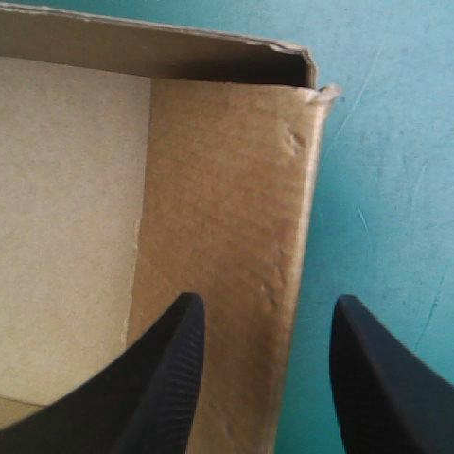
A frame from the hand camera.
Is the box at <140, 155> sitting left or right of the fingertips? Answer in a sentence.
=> Horizontally, the box at <140, 155> is offset from the gripper to the left.
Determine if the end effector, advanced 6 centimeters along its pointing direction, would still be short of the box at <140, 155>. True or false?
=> true
